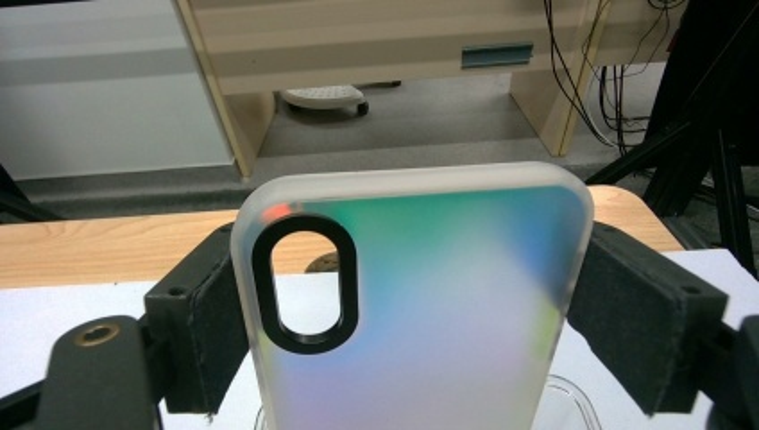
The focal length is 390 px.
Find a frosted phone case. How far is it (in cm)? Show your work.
Pixel: (459, 239)
Edges: (242, 296), (570, 296)
Span in the image = 570 - 242 = 328 px
True span ≈ 6.7 cm
Depth = focal length · true span / span in the image = 390 · 6.7 / 328 = 8.0 cm
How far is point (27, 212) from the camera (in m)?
1.199
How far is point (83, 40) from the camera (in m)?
1.130
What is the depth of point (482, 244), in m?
0.074
